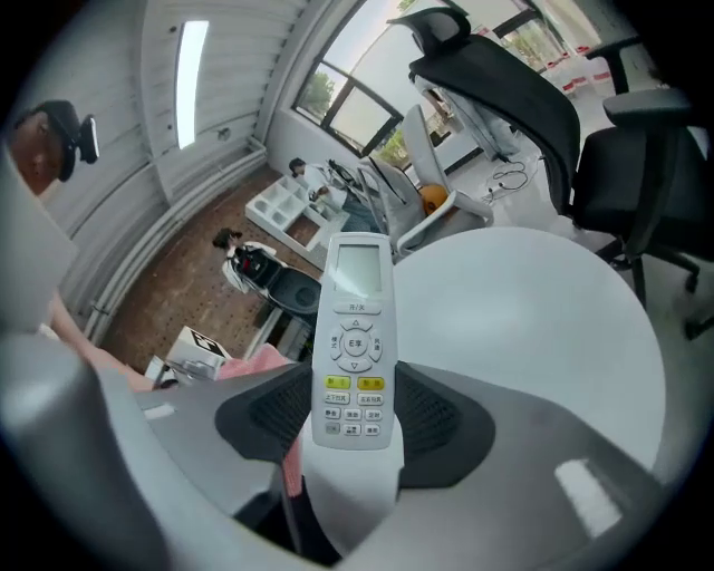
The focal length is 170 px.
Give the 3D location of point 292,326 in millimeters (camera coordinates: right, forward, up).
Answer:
(-812, 2101, -572)

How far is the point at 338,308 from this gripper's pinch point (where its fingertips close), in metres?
0.037

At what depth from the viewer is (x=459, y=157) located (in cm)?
182.3

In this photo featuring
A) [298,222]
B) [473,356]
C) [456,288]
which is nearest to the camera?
[473,356]

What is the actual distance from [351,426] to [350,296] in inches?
3.11

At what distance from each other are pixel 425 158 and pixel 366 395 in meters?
0.766

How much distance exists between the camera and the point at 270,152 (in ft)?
8.650

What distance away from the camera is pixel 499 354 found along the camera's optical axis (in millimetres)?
125

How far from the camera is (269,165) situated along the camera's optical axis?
2.859 metres

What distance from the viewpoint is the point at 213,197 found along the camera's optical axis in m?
2.047

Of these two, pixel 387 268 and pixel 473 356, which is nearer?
pixel 387 268

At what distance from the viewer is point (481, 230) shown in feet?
0.732

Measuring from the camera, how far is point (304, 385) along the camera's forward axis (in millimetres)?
82

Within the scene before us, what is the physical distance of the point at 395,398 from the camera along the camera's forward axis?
0.086 meters

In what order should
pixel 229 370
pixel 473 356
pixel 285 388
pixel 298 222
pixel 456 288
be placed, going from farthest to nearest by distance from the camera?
pixel 298 222 > pixel 456 288 > pixel 473 356 > pixel 229 370 > pixel 285 388

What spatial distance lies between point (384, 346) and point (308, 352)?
2.246m

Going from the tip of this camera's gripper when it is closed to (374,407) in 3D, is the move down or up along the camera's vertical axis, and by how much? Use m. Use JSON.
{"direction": "down", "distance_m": 0.019}

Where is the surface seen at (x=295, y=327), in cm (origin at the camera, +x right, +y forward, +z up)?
(-78.4, 210.7, -58.8)

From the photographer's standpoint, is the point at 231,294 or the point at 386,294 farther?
the point at 231,294

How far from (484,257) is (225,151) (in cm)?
360.9

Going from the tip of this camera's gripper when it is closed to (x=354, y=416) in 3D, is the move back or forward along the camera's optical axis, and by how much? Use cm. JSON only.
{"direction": "back", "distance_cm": 2.5}

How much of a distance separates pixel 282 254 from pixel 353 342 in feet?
8.904

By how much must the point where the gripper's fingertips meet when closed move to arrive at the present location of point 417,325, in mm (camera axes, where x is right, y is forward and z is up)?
(100, 128, -9)

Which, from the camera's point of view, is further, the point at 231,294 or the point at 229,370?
the point at 231,294

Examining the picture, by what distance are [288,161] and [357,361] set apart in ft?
12.530

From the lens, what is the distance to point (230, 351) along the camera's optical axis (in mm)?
1749

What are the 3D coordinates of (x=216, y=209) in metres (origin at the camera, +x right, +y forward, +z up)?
(-2.176, 2.095, 1.167)
